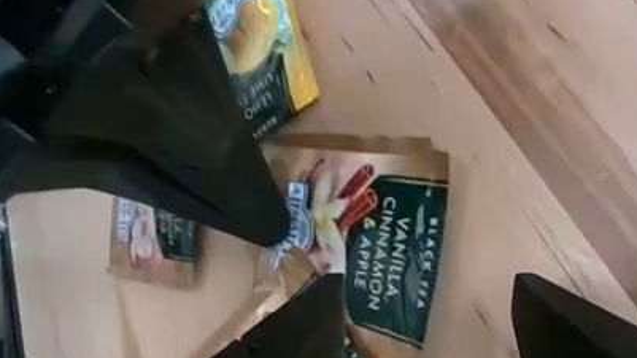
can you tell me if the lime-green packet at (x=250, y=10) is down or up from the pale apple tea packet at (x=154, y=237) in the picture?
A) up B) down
A)
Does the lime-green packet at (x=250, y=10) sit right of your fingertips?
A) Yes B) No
B)
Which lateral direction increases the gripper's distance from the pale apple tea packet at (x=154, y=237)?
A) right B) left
A)
